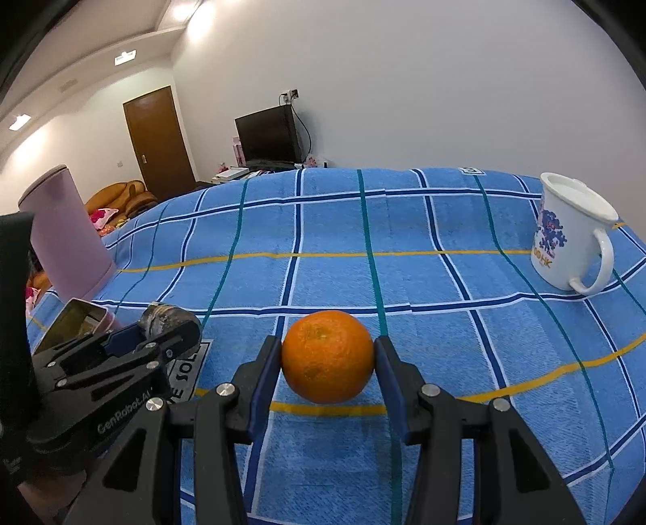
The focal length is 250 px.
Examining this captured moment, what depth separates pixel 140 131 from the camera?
262.0 centimetres

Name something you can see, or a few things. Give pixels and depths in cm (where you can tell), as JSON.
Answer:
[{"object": "white printed mug", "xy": [569, 234]}, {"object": "orange", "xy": [328, 357], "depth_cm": 10.1}]

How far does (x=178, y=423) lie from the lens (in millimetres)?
59

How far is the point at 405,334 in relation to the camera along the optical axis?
166 mm

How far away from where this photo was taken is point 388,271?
8.88 inches

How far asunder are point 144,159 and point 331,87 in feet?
11.64

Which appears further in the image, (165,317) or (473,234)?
(473,234)

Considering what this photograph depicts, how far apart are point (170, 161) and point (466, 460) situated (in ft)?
15.34

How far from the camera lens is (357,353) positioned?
4.08 inches

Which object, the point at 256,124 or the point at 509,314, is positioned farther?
the point at 256,124

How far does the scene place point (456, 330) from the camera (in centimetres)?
16.1

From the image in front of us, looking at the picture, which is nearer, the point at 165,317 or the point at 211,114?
the point at 165,317

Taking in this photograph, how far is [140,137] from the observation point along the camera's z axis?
2672 millimetres

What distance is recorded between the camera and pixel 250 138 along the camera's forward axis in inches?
70.52

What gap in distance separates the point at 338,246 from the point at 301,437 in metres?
0.19

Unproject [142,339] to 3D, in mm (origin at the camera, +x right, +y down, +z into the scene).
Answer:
(-139, 47, 146)

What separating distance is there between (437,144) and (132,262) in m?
1.28

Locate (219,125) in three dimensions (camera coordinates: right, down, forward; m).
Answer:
(-1.252, -1.790, 2.301)
